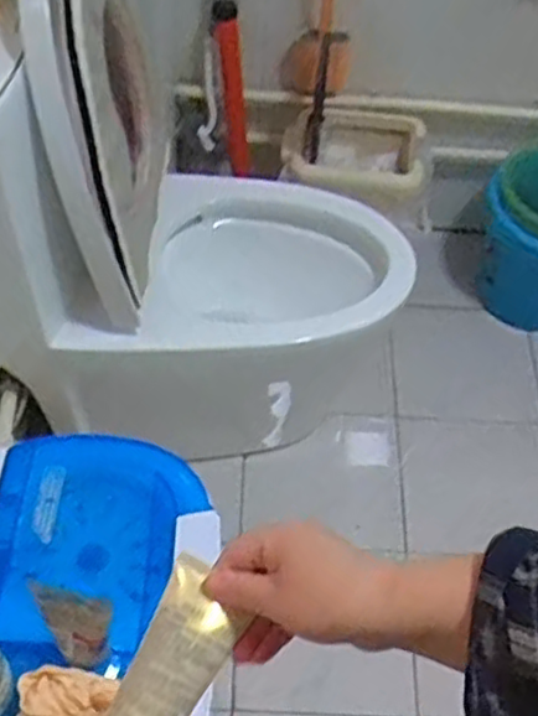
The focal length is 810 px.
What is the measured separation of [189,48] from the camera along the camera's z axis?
171.3 centimetres

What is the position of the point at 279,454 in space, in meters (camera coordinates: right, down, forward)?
(0.022, 0.204, 1.697)

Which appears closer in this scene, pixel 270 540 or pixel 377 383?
pixel 270 540

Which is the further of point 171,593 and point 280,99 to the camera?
point 280,99

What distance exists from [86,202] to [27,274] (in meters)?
0.139

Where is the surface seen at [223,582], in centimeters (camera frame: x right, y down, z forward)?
(-2.7, 13.5, 47.4)

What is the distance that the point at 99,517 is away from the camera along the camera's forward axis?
0.903 meters

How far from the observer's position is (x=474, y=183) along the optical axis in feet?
6.884

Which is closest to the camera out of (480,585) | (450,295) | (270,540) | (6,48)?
(480,585)

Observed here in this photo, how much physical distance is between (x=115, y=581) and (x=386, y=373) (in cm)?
95.4

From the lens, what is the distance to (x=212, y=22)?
1692 millimetres

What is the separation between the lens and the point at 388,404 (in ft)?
5.591

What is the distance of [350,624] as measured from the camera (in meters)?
0.428

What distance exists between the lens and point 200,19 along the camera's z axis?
1.680 meters

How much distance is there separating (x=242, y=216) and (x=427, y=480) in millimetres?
609

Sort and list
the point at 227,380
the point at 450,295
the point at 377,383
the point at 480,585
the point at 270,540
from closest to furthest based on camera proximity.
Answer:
the point at 480,585, the point at 270,540, the point at 227,380, the point at 377,383, the point at 450,295

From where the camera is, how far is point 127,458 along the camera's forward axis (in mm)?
931

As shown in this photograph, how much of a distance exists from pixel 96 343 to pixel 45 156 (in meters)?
0.320

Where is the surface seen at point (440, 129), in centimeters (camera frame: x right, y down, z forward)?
(40.3, -52.5, 203.4)

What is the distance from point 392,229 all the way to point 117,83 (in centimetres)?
50.0

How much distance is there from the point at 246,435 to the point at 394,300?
0.375 meters

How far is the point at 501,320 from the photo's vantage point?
2.049 metres

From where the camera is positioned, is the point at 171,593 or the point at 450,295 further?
the point at 450,295
